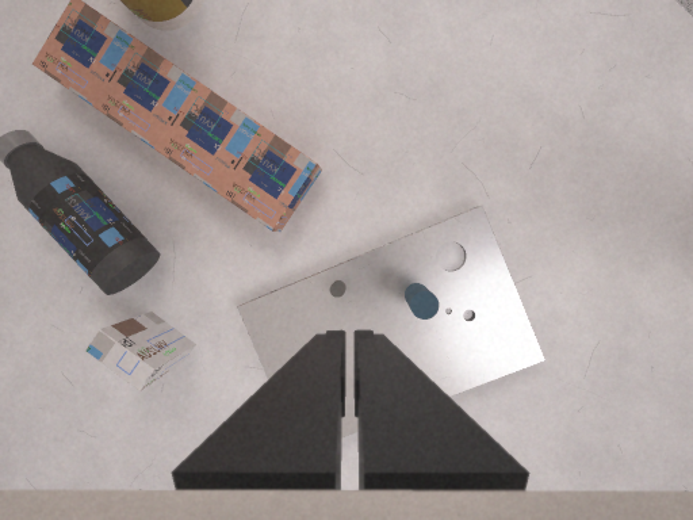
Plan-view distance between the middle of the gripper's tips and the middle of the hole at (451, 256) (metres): 0.067
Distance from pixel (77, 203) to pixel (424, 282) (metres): 0.261
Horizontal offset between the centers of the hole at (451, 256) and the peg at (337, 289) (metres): 0.088
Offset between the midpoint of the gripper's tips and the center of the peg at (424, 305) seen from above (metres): 0.043
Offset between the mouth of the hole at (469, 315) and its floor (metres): 0.010
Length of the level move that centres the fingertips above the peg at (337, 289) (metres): 0.022
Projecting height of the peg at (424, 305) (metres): 0.051
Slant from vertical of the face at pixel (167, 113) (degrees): 90
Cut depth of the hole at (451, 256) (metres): 0.007
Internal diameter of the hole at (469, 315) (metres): 0.010
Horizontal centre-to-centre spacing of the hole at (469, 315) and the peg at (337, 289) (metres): 0.101
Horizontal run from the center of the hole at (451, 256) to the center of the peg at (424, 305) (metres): 0.039
